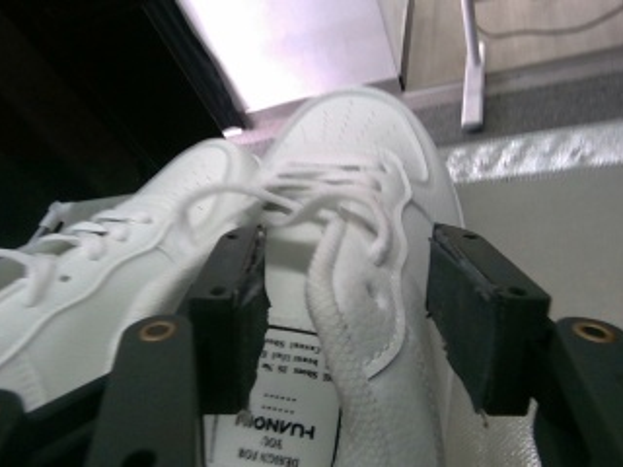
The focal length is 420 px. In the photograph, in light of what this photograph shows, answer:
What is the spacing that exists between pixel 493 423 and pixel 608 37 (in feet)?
5.846

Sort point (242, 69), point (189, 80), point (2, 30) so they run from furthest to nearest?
point (242, 69)
point (189, 80)
point (2, 30)

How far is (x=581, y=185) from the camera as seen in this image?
201mm

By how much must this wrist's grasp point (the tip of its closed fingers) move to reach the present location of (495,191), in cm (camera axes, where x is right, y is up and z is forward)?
(8.6, 2.8, 10.4)

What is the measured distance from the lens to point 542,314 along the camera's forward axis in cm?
6.9

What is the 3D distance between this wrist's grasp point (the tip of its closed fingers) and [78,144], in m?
1.508

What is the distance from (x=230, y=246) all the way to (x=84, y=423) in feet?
0.138

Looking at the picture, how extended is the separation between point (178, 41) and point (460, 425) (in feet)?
5.059

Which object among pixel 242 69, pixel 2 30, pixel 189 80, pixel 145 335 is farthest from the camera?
pixel 242 69

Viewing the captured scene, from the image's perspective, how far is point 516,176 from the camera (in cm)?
21.7

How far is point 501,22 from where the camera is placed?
175.1 centimetres

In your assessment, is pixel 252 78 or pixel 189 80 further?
pixel 252 78

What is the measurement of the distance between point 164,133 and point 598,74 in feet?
4.981

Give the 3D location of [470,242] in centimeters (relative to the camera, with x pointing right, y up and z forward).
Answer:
(3.4, -0.2, 9.0)

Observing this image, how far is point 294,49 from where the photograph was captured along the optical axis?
1.688 metres

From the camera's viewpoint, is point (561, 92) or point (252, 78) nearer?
point (561, 92)

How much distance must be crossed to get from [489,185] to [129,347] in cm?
20.1

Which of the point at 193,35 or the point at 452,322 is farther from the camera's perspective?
the point at 193,35

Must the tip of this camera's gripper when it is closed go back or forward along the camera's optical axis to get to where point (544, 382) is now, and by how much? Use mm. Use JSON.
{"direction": "back", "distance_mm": 45}

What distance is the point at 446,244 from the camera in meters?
0.091

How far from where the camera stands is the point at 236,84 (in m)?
1.841

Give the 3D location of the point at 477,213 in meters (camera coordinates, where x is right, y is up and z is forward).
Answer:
(0.084, 0.010, 0.213)

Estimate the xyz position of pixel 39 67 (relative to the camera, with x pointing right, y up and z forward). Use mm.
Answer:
(-834, 512, 1287)

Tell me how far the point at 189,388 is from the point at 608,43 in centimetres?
184.9

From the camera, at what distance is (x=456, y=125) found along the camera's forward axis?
1429mm

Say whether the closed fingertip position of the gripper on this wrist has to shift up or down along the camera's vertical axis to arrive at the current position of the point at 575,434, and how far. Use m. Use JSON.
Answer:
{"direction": "down", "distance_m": 0.022}

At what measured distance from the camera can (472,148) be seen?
235 mm
